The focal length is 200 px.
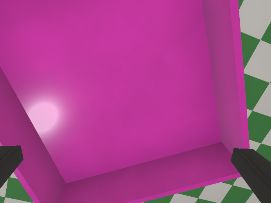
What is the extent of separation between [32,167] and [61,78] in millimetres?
94

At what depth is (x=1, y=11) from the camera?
0.175m

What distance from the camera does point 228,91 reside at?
0.180 metres

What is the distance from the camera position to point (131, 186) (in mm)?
217

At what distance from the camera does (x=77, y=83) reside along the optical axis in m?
0.204

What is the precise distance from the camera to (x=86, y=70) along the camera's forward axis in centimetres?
19.9

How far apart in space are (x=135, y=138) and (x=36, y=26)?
0.153 meters

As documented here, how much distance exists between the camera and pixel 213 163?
0.702ft

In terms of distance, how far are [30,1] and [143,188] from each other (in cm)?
21.0

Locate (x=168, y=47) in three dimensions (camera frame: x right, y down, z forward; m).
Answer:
(0.032, -0.053, 0.195)

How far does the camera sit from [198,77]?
8.21 inches

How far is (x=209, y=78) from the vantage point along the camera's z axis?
0.210m

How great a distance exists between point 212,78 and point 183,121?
5.6cm

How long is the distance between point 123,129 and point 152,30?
0.365 ft

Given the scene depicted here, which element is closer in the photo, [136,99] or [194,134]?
[136,99]

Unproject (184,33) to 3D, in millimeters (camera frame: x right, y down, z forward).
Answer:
(48, -66, 191)

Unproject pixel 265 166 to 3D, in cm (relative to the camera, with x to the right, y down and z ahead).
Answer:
(5.1, 2.6, 7.7)

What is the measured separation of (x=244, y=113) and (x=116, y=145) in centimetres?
14.0

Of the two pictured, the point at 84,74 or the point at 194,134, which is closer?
the point at 84,74

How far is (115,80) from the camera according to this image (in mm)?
205
